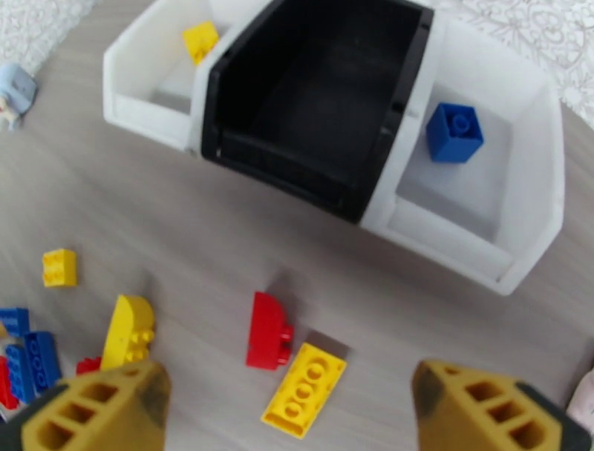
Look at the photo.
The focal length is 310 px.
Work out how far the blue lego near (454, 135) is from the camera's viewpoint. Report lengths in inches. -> approx. 7.6 in
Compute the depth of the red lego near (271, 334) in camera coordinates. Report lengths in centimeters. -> approx. 17.8 cm
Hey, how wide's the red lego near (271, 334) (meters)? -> approx. 0.026 m
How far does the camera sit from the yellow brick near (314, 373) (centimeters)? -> approx. 18.9 cm
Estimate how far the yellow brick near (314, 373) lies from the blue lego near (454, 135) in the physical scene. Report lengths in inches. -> approx. 7.6 in
